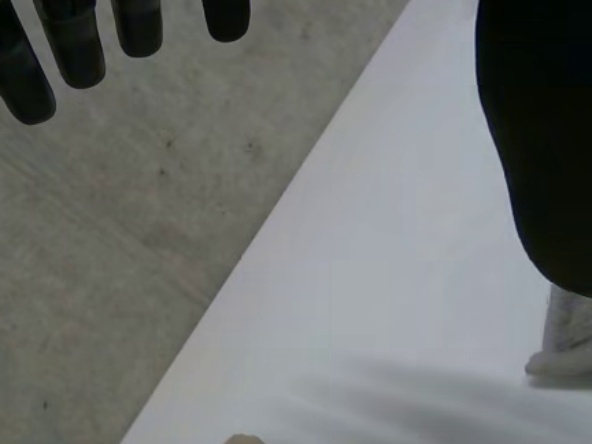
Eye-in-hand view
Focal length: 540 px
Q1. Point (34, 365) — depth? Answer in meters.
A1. Its depth is about 0.58 m.

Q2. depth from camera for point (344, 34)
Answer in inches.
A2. Maybe 34 in.

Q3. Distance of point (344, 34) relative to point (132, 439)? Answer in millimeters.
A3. The distance is about 656 mm.

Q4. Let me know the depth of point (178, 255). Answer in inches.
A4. Estimated at 27 in.

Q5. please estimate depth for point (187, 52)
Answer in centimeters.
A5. Point (187, 52) sits about 72 cm away.

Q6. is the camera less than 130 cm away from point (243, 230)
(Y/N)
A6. Y.

